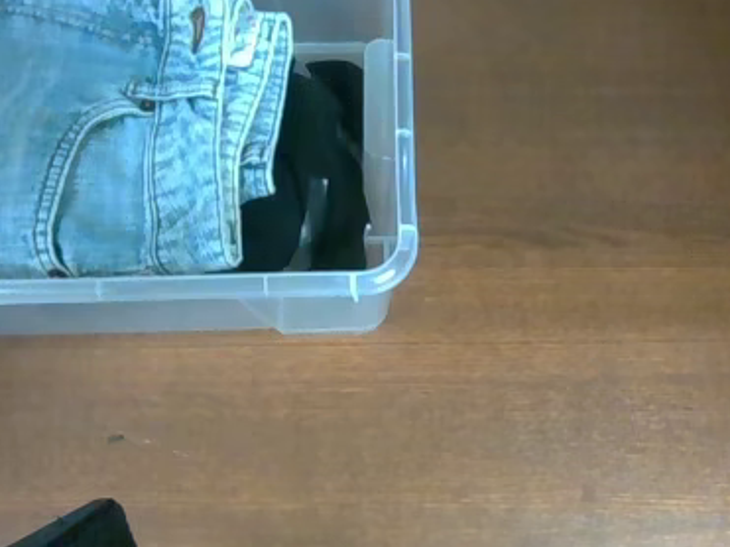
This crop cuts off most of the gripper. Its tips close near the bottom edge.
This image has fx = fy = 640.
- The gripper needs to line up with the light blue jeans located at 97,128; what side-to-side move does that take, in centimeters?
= left 19.2
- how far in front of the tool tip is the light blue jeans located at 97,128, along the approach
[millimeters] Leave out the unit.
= 292
